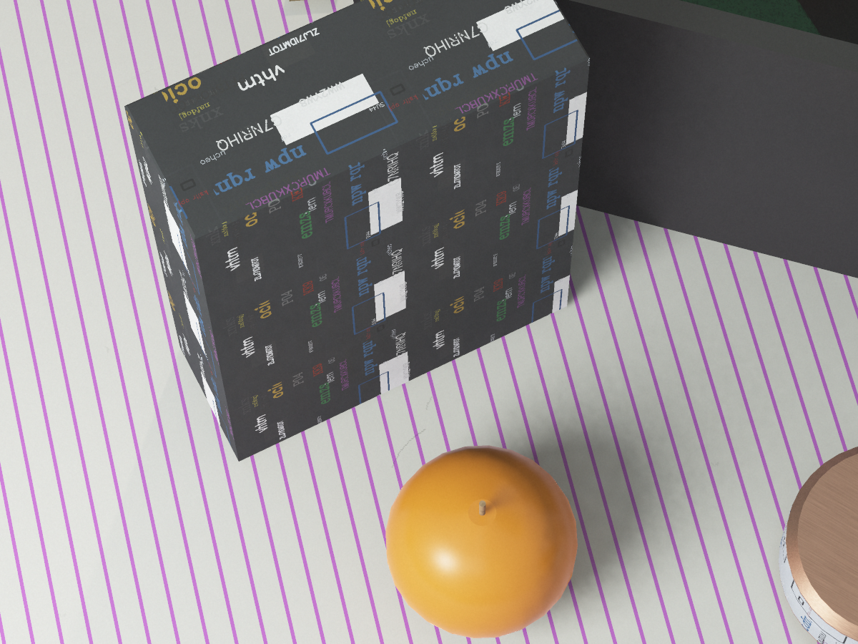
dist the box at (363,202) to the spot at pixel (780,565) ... 251 millimeters.
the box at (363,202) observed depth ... 993 millimeters.
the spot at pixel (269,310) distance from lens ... 1035 millimeters.
